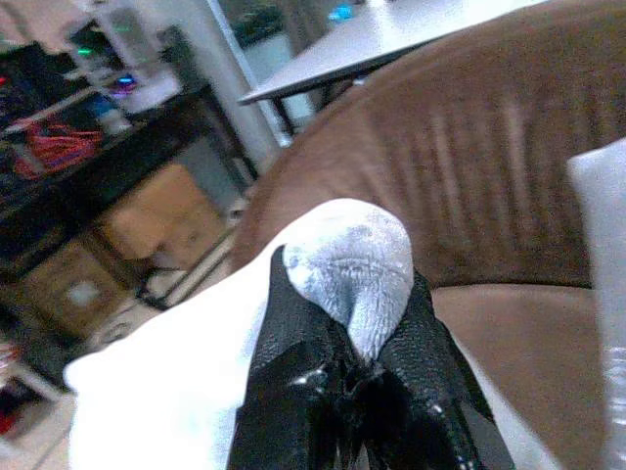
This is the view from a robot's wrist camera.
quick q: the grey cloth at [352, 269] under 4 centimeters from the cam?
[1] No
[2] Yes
1
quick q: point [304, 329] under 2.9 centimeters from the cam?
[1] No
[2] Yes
1
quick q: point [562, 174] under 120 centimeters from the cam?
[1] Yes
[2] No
1
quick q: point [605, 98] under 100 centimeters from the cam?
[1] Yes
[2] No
1
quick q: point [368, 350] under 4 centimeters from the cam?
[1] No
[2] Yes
1
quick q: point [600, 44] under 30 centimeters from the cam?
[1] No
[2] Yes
1
